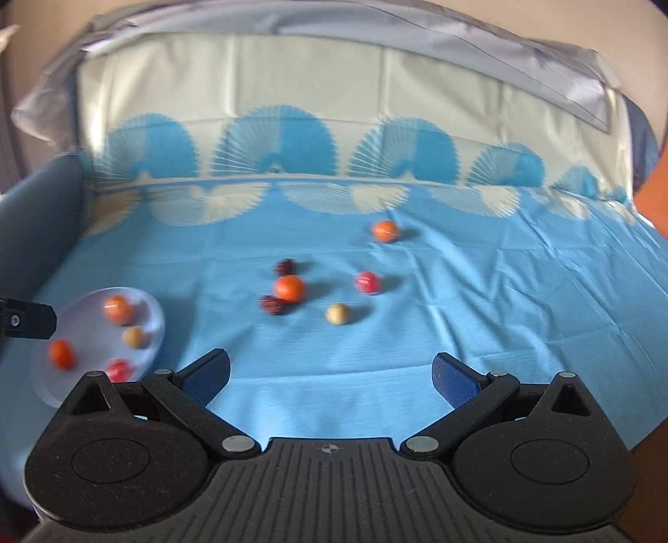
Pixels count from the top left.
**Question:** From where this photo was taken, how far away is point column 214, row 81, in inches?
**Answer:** About 19.7 in from the camera.

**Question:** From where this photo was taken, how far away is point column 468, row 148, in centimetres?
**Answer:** It's 62.7 cm away.

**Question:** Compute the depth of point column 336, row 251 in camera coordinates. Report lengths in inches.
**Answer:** It's 18.0 in away.

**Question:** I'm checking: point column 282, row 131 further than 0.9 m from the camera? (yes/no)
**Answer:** No.

